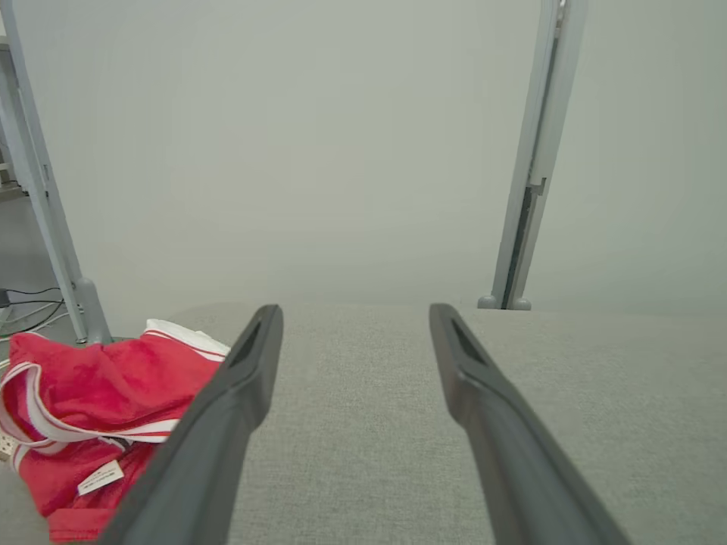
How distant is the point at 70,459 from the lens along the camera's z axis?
0.786ft

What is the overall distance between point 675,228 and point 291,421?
2.782ft

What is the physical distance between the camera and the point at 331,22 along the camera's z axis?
66.3cm

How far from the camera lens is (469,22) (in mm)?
649

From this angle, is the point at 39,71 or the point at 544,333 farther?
the point at 39,71

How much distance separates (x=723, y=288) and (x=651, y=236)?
218 mm

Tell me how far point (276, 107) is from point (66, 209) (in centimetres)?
54.2

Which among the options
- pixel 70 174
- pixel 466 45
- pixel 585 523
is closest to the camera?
pixel 585 523

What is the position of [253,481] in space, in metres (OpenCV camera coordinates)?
(-0.077, 0.147, 0.251)

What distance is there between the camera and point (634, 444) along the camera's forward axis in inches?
11.00

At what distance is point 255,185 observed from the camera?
78.0 cm

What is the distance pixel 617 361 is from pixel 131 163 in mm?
911

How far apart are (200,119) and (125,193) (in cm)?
24.5

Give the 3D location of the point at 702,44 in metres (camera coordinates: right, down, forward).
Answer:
(0.581, -0.394, 0.618)

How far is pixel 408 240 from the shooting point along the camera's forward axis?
0.805 m

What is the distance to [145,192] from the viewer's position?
0.799m

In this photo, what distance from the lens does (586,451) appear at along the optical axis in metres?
0.273

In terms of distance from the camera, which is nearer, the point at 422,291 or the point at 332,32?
the point at 332,32

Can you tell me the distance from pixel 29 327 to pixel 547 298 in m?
1.511

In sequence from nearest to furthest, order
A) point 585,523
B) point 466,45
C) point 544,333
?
1. point 585,523
2. point 544,333
3. point 466,45

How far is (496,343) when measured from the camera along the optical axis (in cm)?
41.8

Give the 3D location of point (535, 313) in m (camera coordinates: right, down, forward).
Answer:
(0.234, 0.057, 0.502)

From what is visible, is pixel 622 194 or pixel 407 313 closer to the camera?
pixel 407 313
